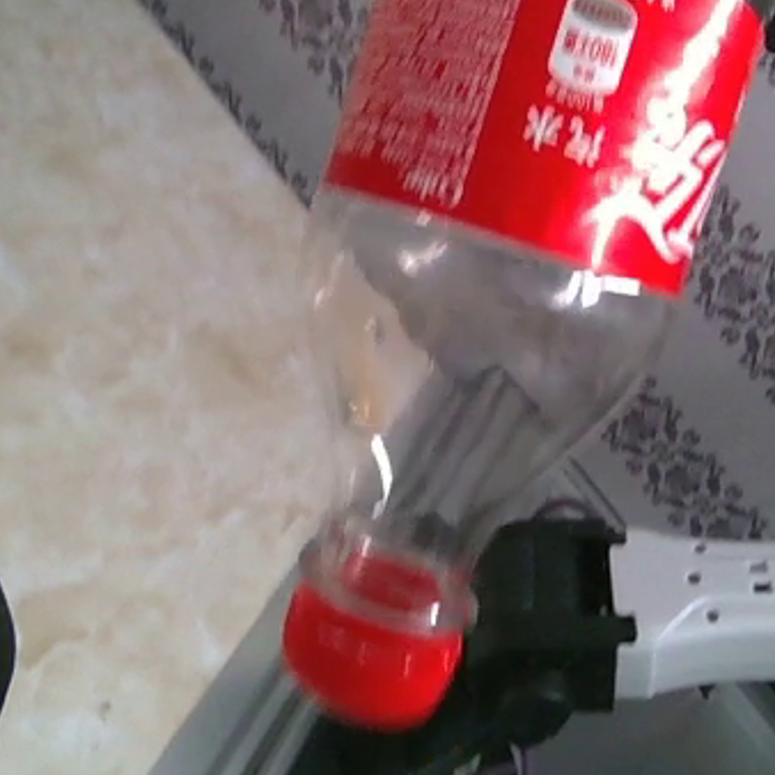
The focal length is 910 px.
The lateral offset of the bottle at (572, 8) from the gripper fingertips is 16 mm right.
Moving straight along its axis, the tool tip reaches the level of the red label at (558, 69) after 57 mm.
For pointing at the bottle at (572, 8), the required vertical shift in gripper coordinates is up.
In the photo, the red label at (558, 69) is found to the right of the gripper.
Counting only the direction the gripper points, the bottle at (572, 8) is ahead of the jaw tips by 61 mm.
